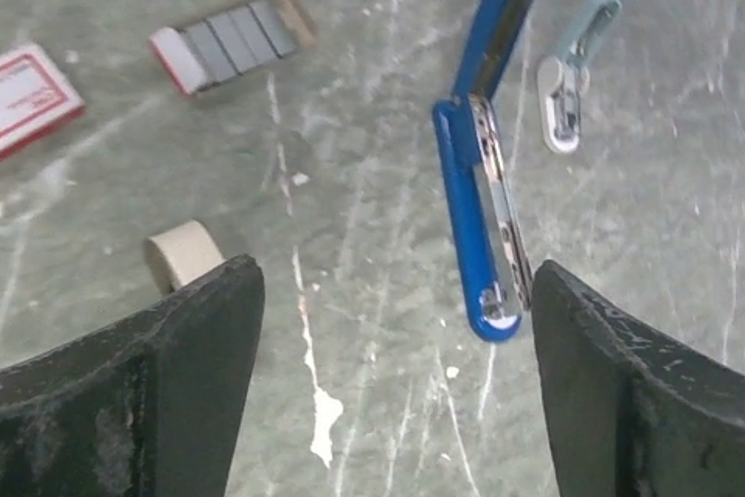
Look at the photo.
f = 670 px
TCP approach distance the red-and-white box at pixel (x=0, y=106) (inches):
5.1
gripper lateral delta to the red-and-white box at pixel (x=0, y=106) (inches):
7.1 to the left
